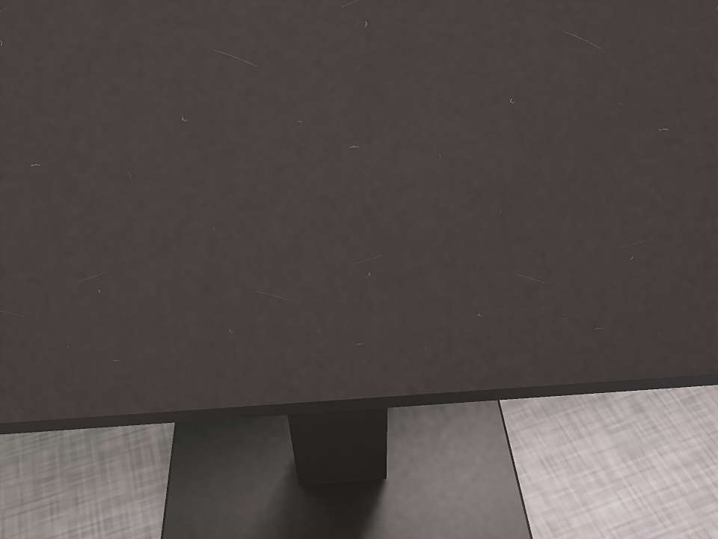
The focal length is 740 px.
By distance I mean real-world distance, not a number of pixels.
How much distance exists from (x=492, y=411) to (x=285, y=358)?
0.646ft

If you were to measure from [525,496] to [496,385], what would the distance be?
121 millimetres

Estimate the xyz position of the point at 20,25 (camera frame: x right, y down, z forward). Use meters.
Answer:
(-0.104, -0.075, 0.228)

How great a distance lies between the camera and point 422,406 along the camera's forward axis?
501 millimetres

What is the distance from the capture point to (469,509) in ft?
1.473

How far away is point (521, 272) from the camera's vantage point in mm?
323

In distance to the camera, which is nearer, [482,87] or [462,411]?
[482,87]

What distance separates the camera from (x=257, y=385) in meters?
0.368

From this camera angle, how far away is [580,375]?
381 mm

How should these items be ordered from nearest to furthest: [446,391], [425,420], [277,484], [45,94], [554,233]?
[45,94], [554,233], [446,391], [277,484], [425,420]

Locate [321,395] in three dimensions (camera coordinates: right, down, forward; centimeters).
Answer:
(-1.9, 6.4, 37.8)

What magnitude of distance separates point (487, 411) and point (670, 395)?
0.132m

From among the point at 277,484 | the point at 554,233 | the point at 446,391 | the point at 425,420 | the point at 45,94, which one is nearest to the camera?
the point at 45,94

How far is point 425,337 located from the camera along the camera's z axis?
350mm

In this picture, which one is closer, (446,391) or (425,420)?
(446,391)

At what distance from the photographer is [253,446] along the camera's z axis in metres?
0.482

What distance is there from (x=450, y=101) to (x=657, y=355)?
0.638 feet

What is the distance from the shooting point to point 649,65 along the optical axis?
25.3cm

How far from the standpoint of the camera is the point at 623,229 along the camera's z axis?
0.308m

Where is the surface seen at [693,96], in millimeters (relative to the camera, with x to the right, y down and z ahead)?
(119, -61, 264)

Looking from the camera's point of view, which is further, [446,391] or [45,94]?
[446,391]

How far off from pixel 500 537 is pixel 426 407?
98 millimetres

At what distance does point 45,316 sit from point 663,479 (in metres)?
0.379
